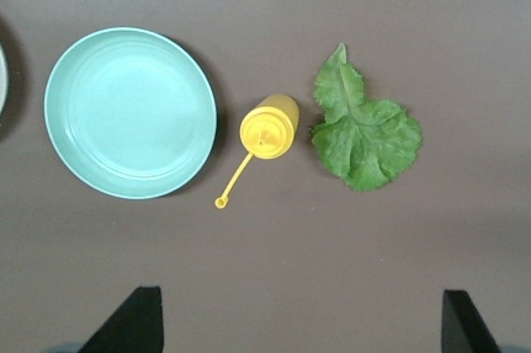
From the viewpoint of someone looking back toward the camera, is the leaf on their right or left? left
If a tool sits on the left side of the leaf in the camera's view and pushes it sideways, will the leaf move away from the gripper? yes
